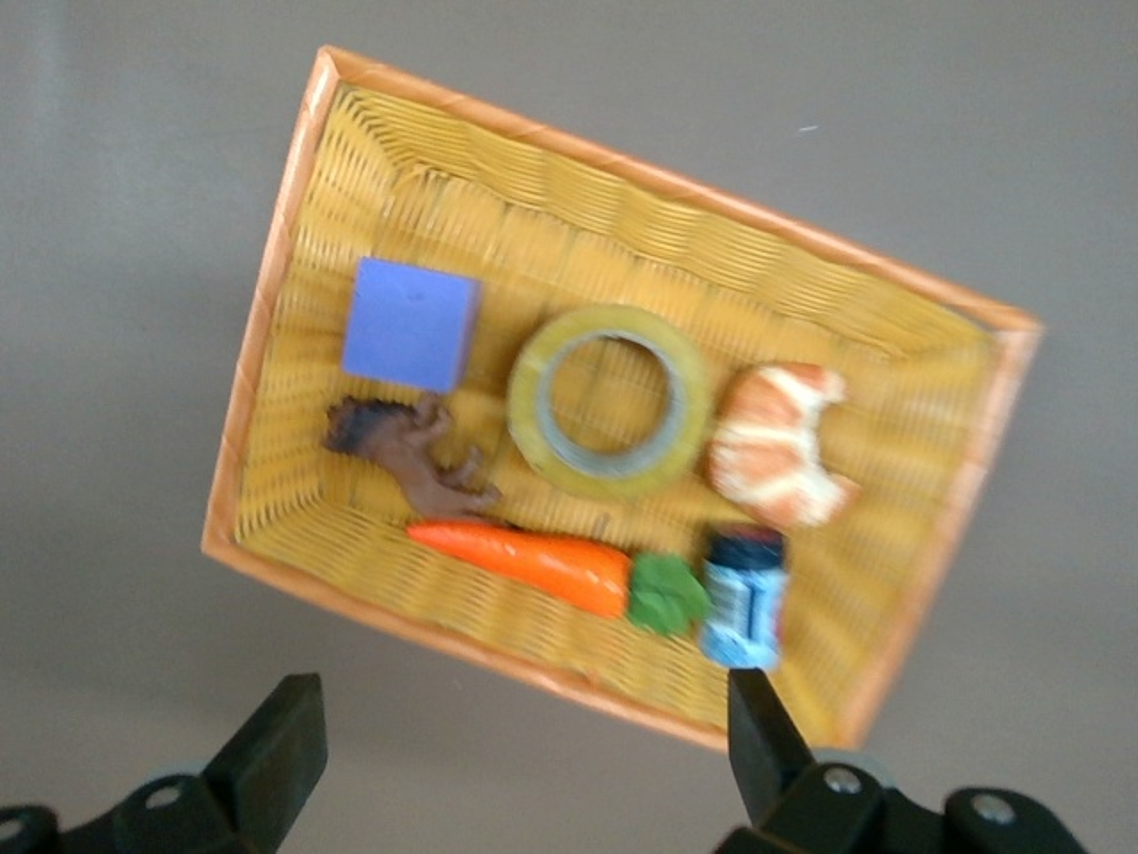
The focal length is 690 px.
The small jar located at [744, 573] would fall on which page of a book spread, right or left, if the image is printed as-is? right
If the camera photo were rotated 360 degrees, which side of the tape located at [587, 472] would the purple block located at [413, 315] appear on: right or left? left
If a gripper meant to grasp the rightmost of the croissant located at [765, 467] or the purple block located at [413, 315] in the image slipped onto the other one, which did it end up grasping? the purple block
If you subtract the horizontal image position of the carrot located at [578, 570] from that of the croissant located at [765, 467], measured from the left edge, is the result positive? yes
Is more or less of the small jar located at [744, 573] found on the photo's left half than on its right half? less
